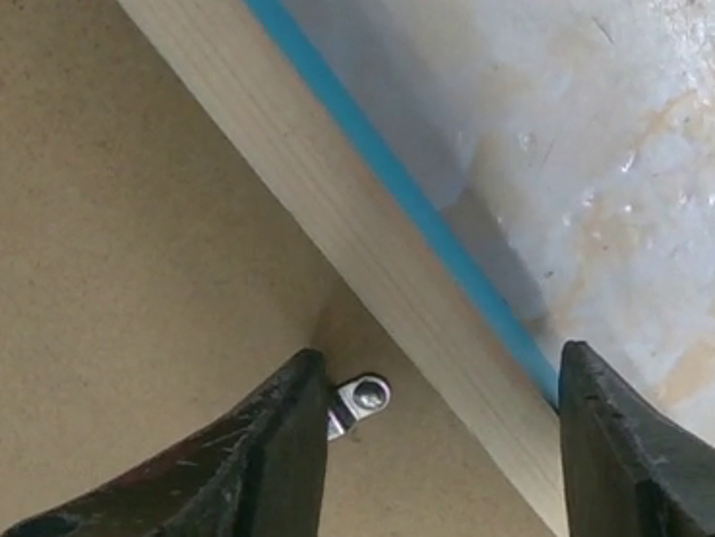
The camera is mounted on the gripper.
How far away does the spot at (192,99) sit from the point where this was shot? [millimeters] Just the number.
137
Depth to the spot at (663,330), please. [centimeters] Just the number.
15.7
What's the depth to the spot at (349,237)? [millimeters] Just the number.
126
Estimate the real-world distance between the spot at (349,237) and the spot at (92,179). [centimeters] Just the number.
4.7
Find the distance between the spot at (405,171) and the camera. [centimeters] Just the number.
14.8
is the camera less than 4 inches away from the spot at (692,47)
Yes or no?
no
